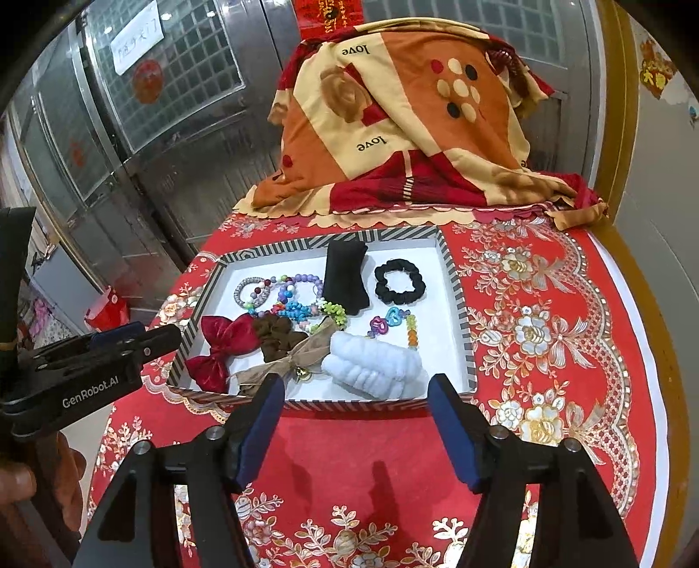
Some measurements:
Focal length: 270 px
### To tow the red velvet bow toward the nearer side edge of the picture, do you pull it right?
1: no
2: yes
1

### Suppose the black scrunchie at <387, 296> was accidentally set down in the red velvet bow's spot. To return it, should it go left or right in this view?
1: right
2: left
1

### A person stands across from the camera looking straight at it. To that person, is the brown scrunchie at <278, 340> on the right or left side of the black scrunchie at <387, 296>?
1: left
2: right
2

